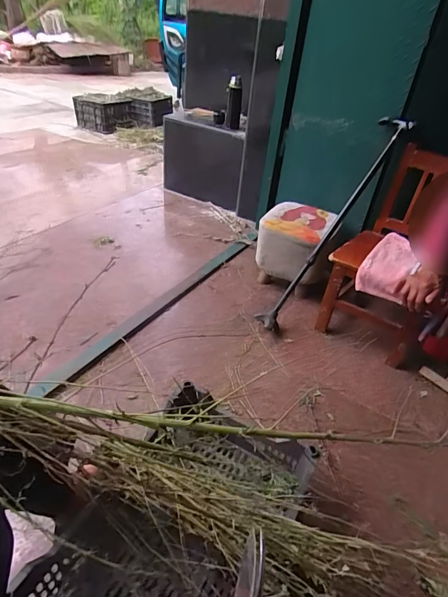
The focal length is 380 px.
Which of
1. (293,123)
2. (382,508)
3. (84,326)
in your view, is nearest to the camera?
(382,508)

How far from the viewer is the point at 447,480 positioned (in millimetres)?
841

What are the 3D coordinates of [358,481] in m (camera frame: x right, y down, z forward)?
(0.295, 0.402, 0.830)

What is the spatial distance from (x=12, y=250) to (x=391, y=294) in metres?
1.259

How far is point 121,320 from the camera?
1083 millimetres

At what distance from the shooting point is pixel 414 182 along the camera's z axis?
109.4cm

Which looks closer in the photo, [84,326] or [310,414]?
[310,414]

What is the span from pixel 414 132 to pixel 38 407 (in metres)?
1.182

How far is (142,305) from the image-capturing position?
1.141 meters

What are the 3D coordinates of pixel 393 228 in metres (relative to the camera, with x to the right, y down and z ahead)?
(0.523, -0.215, 1.167)

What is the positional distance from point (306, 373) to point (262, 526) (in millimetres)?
465

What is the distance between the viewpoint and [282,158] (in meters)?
1.420

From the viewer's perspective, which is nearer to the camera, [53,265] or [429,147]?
[429,147]

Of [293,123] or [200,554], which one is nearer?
[200,554]

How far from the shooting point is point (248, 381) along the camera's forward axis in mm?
1003

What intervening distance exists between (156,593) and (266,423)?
40.9 cm

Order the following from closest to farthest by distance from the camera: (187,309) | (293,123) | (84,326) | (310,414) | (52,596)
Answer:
(52,596) → (310,414) → (84,326) → (187,309) → (293,123)

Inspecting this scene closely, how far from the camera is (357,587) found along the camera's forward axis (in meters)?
0.571

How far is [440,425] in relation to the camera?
949 mm

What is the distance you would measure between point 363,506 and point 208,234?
1072mm

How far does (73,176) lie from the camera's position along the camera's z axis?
200.1 centimetres

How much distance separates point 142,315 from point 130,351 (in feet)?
0.435

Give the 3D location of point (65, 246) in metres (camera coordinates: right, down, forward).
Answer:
(-0.600, -0.197, 1.437)
